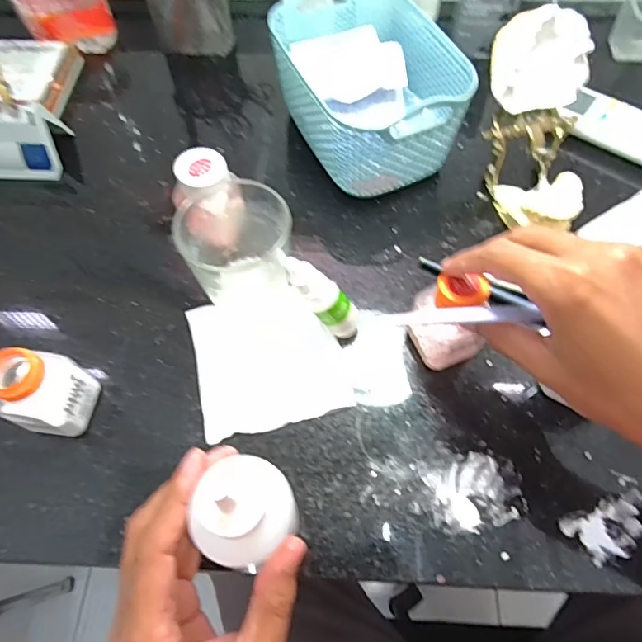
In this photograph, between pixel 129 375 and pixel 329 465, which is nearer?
pixel 329 465

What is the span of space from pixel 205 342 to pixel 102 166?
18.47 inches

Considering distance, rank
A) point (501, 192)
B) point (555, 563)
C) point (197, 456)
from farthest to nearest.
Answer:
point (501, 192) > point (555, 563) > point (197, 456)

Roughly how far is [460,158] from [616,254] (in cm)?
25.1

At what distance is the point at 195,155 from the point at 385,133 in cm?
13.6

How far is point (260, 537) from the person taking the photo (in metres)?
0.207

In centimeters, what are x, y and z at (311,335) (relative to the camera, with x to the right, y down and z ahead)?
(-0.7, 1.1, 35.8)

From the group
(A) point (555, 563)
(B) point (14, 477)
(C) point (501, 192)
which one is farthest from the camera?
(C) point (501, 192)

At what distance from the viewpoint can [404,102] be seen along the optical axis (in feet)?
1.397

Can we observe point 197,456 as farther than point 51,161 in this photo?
No

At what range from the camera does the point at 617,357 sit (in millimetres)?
207

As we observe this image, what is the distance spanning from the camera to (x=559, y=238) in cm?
23.5

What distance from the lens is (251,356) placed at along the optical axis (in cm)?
35.2

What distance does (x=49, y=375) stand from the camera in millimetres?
293

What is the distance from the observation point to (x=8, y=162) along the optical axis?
0.419m

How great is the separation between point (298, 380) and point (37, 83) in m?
0.381

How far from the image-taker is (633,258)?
211 millimetres

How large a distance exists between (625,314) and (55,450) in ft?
1.108

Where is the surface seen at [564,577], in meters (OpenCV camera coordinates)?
(0.142, 0.149, 0.282)

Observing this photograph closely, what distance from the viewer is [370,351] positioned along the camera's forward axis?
0.349m

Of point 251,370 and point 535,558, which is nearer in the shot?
point 535,558

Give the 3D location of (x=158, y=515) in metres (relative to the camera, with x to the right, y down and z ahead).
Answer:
(-0.073, 0.088, 0.218)

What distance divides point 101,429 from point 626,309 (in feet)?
1.036
